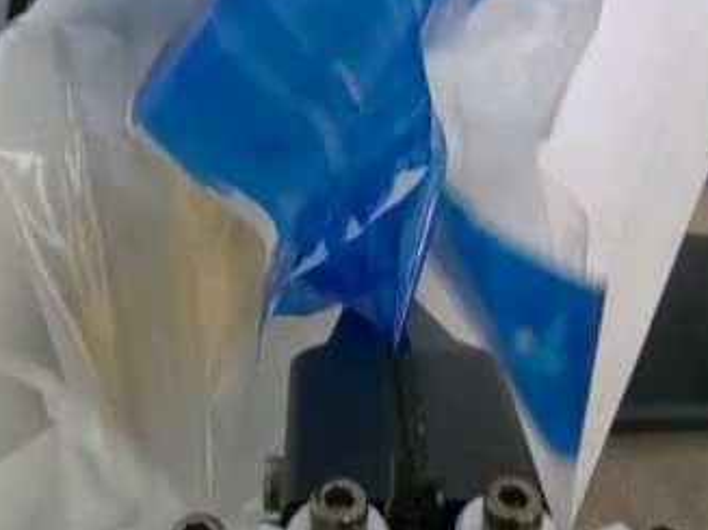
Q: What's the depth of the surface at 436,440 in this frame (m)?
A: Somewhere near 0.108 metres.
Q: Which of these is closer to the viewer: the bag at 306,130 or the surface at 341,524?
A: The surface at 341,524 is nearer.
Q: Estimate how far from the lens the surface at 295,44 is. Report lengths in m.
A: 0.141 metres or so.
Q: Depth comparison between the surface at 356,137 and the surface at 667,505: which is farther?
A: The surface at 667,505, I'd say.
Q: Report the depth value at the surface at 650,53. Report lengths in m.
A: About 0.508 metres.
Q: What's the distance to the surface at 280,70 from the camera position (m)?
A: Close to 0.142 metres.
